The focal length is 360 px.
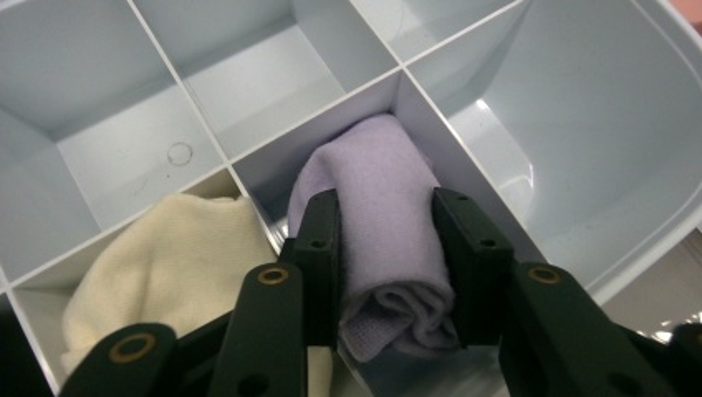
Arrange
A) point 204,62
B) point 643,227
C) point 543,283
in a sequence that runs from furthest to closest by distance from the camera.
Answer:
1. point 204,62
2. point 643,227
3. point 543,283

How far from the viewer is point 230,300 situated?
9.8 cm

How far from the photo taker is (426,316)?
0.081 m

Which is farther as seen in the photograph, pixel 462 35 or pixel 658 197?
pixel 462 35

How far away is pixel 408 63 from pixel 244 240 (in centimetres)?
7.3

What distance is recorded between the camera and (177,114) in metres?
0.161

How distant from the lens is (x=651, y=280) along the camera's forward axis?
0.158 metres

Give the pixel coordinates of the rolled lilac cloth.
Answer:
[389,240]

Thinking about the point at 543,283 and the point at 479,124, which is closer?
the point at 543,283

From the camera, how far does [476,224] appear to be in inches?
3.05

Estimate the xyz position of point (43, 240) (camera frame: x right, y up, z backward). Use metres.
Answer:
(-0.095, -0.013, -0.110)

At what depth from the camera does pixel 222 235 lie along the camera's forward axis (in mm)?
92

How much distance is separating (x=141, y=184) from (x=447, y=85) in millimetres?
137

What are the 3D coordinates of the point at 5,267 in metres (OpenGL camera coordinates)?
(-0.088, -0.017, -0.091)

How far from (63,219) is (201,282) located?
2.78 inches

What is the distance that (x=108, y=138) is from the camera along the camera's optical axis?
0.512 ft

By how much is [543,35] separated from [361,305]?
12.0 cm

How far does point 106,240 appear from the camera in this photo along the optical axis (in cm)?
9.5
